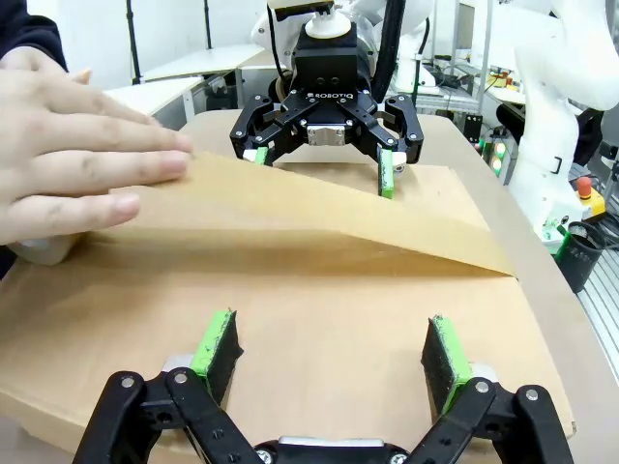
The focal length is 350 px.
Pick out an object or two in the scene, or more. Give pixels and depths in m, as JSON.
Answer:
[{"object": "raised tape", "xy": [290, 208], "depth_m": 0.182}]

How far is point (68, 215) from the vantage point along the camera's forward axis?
12.8cm

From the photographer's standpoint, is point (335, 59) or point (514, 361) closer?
point (514, 361)

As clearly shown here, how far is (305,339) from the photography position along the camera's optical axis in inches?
5.99

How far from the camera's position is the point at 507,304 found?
0.164m

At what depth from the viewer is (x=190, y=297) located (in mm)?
169

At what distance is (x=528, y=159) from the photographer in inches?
21.29

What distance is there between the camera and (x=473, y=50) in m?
1.698

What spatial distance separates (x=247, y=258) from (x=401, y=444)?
0.126m

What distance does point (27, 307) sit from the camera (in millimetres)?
158

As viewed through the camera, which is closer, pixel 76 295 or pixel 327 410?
pixel 327 410

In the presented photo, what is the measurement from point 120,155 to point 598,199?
2.864ft

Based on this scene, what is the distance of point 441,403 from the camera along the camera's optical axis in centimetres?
10.7

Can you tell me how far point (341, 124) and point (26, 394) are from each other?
0.898ft

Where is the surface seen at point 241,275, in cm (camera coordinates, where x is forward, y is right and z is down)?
(18.2, -3.6, 2.1)

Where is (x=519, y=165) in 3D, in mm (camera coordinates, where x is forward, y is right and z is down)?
(573, 397, -135)

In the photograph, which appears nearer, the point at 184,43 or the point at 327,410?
the point at 327,410

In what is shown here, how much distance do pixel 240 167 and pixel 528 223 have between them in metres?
0.398
